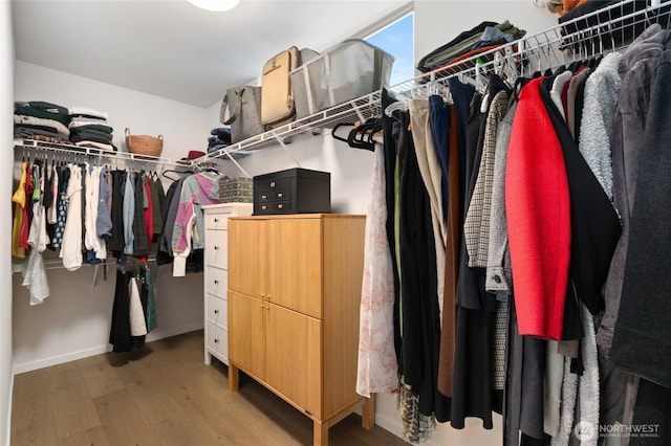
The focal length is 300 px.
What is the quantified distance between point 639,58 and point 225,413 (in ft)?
8.04

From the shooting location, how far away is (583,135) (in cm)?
68

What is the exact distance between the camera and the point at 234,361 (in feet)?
6.96

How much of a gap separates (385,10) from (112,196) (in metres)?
2.59

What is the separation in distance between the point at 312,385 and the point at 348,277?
59 cm

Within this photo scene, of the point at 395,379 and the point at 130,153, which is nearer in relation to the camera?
the point at 395,379

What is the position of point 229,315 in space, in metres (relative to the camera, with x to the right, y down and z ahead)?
(-0.78, 0.68, 2.19)

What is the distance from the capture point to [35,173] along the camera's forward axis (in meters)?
2.24

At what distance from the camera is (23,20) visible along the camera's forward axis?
6.56 ft

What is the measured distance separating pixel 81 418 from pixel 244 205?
1.69 meters

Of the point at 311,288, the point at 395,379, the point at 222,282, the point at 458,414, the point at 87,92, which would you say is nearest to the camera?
the point at 458,414

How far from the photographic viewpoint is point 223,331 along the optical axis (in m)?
2.36

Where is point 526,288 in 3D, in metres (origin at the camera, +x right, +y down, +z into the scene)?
(0.42, 0.14, 0.65)

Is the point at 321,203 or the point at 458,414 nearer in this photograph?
the point at 458,414

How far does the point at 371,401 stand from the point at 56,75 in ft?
12.2

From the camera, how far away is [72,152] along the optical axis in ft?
8.21

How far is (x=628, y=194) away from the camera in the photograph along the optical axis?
605 millimetres

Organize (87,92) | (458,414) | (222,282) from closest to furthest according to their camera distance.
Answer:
(458,414), (222,282), (87,92)

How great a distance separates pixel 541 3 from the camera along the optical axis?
1106 millimetres

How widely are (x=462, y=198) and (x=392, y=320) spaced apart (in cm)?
50

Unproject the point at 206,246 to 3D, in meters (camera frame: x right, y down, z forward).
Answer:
(-1.13, 0.21, 2.60)

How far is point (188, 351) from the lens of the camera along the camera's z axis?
2.87 meters

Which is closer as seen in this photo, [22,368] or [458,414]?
[458,414]
